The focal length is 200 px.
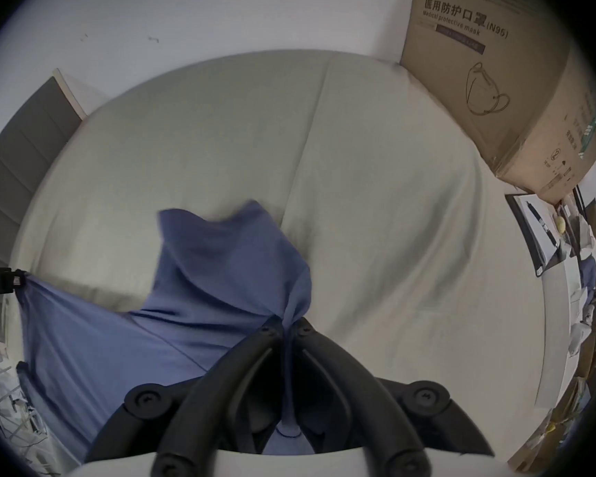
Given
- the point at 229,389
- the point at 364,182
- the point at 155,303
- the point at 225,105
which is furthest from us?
the point at 225,105

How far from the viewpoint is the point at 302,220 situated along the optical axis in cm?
18.5

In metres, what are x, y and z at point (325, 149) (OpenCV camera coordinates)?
(0.035, -0.111, 0.227)

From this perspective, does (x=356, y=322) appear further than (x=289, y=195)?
No

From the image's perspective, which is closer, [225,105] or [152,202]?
[152,202]

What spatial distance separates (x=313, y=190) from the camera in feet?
0.655

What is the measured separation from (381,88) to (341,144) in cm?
27.0

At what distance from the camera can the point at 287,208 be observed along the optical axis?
19.0 cm

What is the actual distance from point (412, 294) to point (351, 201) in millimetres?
109

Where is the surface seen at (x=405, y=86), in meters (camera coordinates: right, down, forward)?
(0.286, -0.390, 0.360)

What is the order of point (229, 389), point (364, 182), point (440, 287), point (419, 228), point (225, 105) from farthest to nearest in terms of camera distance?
point (225, 105) → point (364, 182) → point (419, 228) → point (440, 287) → point (229, 389)

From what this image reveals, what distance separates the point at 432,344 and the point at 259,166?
0.260 m

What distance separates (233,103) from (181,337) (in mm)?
351

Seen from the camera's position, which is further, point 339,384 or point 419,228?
point 419,228

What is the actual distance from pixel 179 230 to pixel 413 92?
0.578m

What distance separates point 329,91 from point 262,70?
204 millimetres

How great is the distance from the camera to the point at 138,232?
0.177 m

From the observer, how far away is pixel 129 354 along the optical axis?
115 millimetres

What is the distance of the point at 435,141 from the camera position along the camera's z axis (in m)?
0.257

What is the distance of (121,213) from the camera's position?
18.8cm

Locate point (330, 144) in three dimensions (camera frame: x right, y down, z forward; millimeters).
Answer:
(43, -120, 231)

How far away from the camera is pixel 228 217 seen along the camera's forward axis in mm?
185

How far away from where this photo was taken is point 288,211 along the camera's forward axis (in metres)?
0.189
